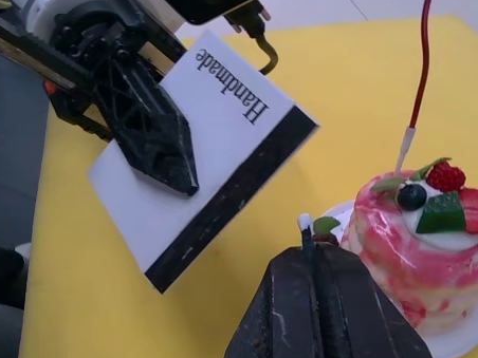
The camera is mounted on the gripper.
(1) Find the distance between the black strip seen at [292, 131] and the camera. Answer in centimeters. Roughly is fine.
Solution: The depth is 13cm.
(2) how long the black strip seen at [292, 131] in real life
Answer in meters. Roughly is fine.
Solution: My estimate is 0.08m.
